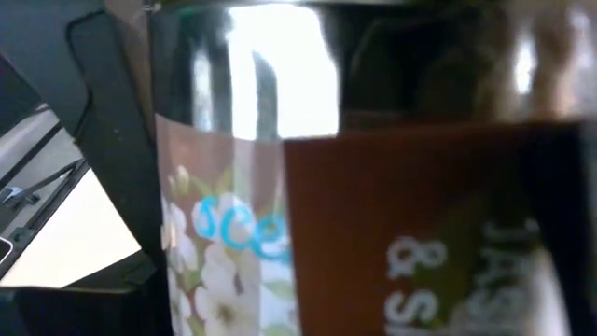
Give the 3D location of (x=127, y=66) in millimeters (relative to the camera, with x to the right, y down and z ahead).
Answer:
(-33, -19, 57)

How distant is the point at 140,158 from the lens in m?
0.062

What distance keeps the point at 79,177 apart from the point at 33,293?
1.230 ft

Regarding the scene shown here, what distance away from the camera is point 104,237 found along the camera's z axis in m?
0.288

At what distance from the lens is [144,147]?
0.061 metres

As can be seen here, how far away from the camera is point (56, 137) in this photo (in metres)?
0.375

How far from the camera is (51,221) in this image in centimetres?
30.7

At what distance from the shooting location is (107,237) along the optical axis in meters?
0.287

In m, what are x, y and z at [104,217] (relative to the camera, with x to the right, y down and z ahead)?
(-0.201, 0.050, 0.302)

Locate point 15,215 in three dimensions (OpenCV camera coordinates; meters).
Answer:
(-0.277, 0.045, 0.287)

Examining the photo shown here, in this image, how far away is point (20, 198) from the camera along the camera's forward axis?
299 millimetres

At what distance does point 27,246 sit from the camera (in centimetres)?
28.9

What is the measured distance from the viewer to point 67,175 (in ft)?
1.118
